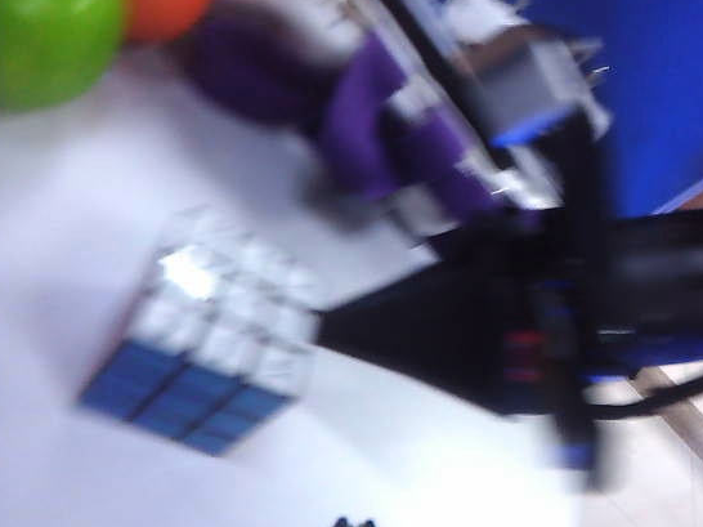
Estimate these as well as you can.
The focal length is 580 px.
Input: How wide do my fingers need to spread to hold the cube at (206, 345)? Measure in inches.
Output: 2.3
Input: Tell me how far into the scene the cube at (206, 345) sits, measured from the camera. Measure in inches.
Output: 7.1
